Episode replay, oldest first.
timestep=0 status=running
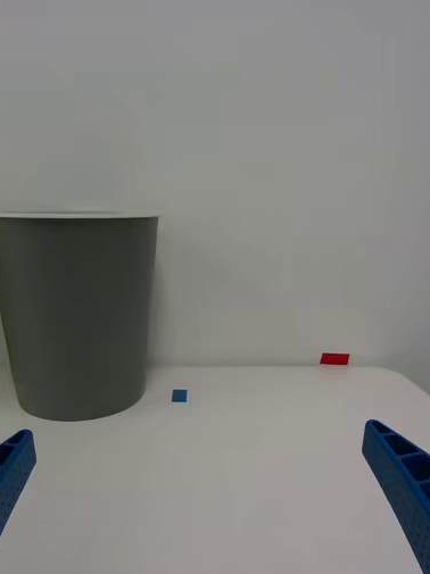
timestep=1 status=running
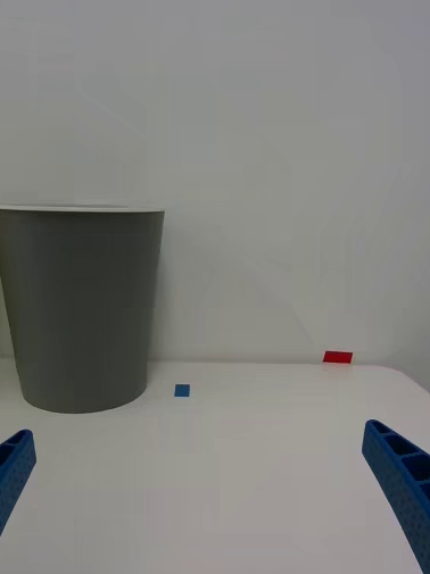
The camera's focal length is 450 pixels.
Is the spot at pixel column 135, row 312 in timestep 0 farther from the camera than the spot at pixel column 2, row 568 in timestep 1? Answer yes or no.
yes
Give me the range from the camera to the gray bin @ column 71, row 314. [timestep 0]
about 46.1 centimeters
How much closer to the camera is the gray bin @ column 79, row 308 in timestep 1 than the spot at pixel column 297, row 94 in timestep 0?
14.1 centimeters
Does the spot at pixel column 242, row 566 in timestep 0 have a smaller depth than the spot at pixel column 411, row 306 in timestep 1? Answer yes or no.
yes
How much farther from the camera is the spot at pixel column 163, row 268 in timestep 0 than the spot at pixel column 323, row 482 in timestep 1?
24.9 centimeters
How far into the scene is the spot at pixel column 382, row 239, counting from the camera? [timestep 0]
about 66.5 centimeters
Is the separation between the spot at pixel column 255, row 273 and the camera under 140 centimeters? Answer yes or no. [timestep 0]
yes
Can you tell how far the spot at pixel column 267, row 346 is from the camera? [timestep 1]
about 69.3 centimeters
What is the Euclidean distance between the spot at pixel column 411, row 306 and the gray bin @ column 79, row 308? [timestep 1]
about 49.8 centimeters
